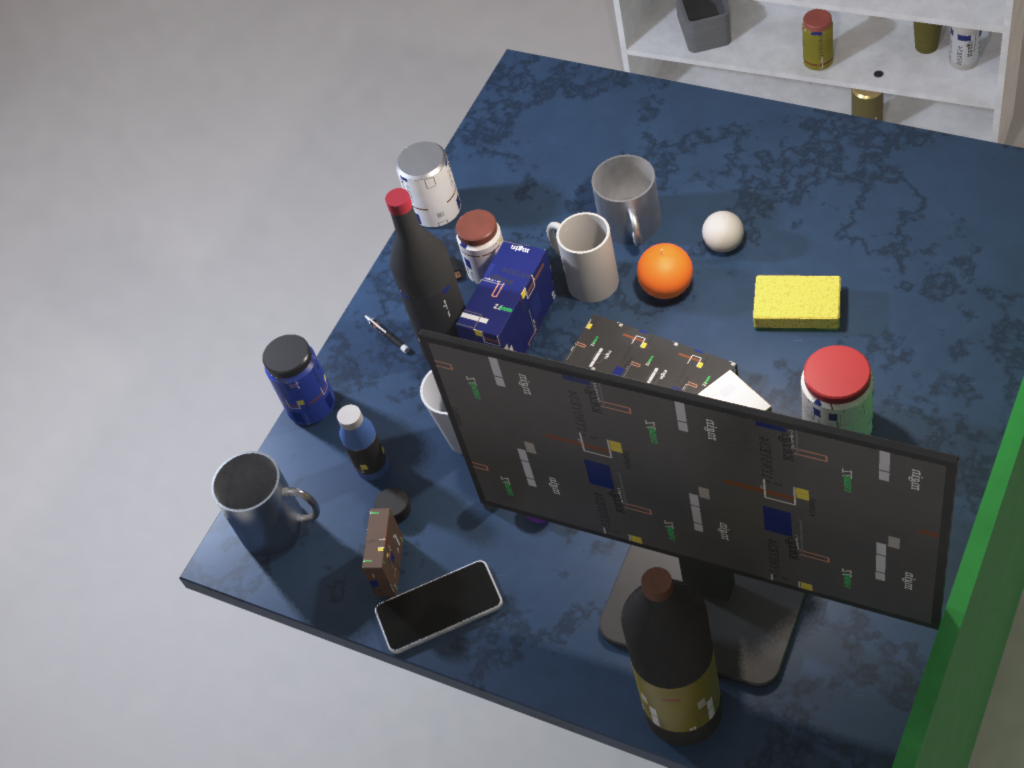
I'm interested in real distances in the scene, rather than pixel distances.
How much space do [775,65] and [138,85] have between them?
64.17 inches

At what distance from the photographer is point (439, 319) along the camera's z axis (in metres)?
2.00

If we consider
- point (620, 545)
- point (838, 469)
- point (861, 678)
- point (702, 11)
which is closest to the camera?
point (838, 469)

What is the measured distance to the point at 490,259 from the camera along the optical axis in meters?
2.11

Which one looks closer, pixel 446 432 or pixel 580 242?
pixel 446 432

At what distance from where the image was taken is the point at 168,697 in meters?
2.83

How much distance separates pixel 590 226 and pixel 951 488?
803mm

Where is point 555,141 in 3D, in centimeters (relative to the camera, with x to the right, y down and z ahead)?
(6.5, -36.3, 229.3)

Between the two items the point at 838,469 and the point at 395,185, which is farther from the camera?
the point at 395,185

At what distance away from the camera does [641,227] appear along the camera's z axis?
6.979ft

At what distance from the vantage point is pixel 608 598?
5.996 feet

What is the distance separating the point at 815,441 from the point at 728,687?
43.7 cm

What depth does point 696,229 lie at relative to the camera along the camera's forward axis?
2.15 meters

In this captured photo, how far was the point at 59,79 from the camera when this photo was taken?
3921 millimetres

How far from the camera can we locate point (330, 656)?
9.259 ft

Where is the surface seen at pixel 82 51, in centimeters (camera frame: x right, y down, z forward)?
(-111.4, -86.2, 397.0)

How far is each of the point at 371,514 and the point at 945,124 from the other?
6.335 ft
